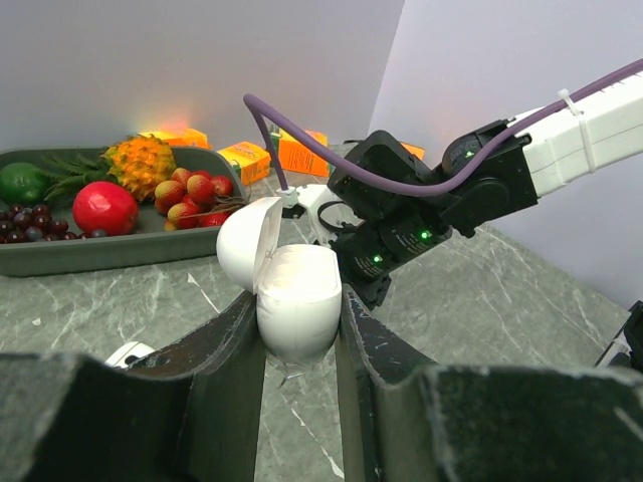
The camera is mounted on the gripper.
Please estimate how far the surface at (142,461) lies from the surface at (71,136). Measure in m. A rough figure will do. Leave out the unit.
0.76
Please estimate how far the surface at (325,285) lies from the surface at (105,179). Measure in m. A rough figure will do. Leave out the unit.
0.58
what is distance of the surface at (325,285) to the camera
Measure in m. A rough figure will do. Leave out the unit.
0.11
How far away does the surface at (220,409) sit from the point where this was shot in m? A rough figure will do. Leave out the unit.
0.07
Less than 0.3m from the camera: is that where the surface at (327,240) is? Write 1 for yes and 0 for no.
0
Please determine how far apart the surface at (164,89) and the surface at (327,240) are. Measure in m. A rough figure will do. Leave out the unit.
0.48
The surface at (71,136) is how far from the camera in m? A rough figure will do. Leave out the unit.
0.66
